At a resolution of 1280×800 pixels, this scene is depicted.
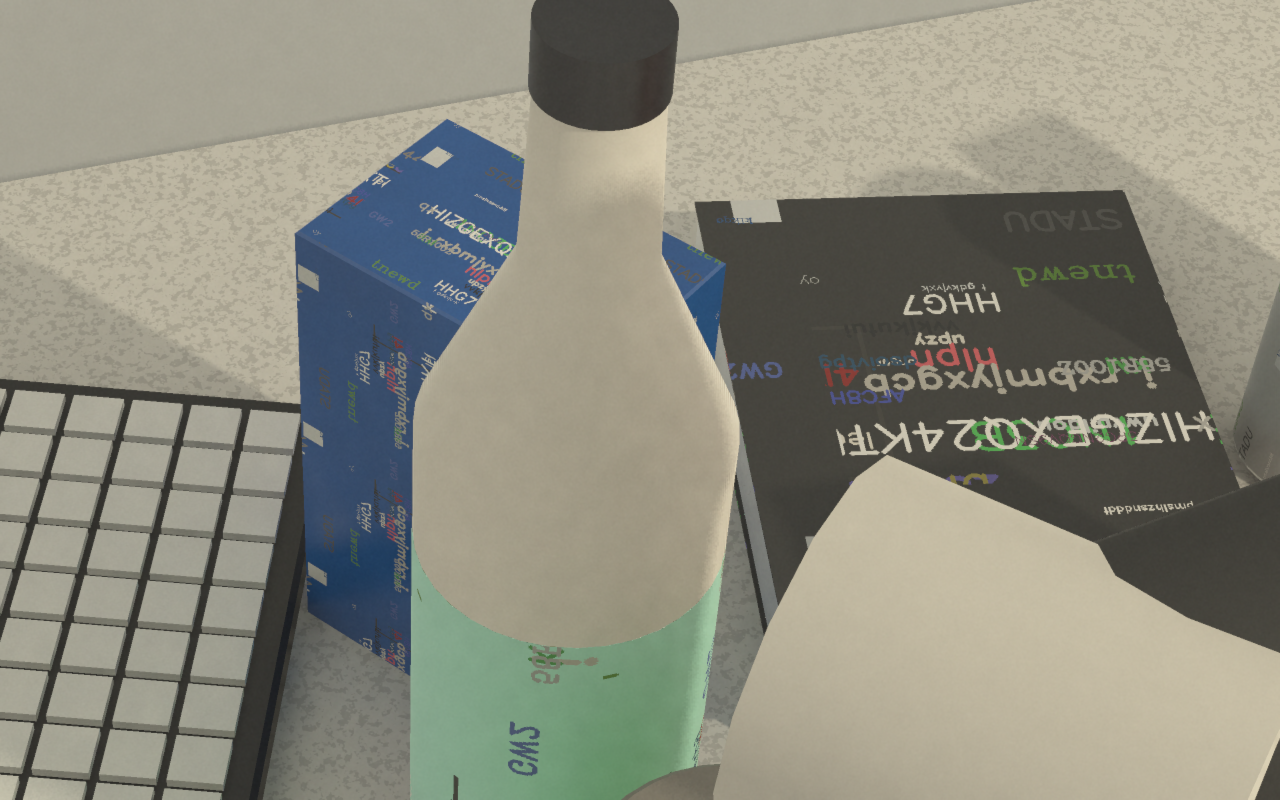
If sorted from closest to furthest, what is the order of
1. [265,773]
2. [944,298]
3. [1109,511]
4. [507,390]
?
[507,390]
[265,773]
[1109,511]
[944,298]

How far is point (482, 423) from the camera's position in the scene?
0.577 m

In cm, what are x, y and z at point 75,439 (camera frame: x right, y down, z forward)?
(-17.9, 1.3, 82.5)

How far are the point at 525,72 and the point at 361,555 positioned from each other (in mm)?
447

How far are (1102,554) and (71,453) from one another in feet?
1.766

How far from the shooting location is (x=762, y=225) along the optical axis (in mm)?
906

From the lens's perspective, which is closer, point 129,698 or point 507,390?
point 507,390

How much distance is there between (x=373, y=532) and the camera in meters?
0.753

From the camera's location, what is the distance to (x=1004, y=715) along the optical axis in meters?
0.318

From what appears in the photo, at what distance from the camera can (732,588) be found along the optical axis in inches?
32.32

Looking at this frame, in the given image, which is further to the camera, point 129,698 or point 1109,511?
point 1109,511

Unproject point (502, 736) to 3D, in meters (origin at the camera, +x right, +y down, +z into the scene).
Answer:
(-0.033, 0.081, 0.631)

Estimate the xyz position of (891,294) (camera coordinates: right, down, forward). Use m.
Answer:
(0.085, -0.036, 0.884)

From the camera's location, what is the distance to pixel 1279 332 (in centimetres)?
83.3

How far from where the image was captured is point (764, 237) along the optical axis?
2.957ft

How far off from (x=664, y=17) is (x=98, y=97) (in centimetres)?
61.4

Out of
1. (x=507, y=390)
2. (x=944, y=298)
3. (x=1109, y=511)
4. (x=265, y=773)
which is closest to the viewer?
(x=507, y=390)

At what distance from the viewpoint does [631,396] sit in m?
0.569

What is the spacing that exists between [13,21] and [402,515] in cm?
40.9

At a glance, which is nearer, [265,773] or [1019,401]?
[265,773]

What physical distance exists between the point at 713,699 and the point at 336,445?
14.2cm

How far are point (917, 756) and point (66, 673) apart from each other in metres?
0.482

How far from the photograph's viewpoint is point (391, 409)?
2.339ft
